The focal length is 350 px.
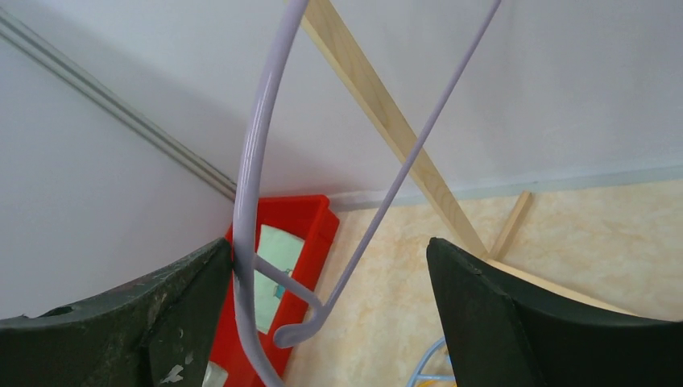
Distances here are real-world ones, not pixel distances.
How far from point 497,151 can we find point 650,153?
7.52 inches

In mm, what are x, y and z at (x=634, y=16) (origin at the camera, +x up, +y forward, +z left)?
(179, 344, -292)

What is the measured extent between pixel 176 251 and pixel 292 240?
0.880ft

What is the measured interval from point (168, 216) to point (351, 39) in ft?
2.182

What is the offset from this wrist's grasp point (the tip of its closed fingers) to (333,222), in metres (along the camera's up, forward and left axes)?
(-0.036, 0.578, 0.014)

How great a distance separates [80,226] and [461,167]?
2.299 ft

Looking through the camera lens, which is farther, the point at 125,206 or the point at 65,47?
the point at 125,206

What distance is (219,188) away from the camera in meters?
0.864

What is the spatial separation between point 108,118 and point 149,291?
2.484 ft

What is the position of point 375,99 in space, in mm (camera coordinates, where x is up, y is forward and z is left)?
(79, 285, -28)

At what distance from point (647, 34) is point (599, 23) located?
48 millimetres

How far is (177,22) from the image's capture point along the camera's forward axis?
0.499m

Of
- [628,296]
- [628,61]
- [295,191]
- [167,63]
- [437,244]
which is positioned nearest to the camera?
[437,244]

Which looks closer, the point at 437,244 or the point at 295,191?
the point at 437,244

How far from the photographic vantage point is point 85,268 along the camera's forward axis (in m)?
0.640

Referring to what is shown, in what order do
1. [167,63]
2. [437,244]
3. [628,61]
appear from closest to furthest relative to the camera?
[437,244], [628,61], [167,63]

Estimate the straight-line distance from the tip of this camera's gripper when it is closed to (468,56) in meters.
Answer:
0.373

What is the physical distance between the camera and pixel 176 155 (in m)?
0.781

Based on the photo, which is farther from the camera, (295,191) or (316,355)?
(295,191)

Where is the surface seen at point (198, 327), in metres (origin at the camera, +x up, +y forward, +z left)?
(-0.042, 0.111, 0.046)

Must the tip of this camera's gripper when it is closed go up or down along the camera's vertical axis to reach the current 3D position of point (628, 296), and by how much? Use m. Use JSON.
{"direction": "down", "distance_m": 0.098}

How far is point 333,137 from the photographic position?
0.631 metres

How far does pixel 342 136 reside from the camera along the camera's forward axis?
2.046ft

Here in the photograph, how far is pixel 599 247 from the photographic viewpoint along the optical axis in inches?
17.77

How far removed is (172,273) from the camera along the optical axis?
98 mm

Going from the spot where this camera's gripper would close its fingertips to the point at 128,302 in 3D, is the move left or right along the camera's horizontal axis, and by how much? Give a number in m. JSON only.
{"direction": "left", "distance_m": 0.044}

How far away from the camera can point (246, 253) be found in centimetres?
14.1
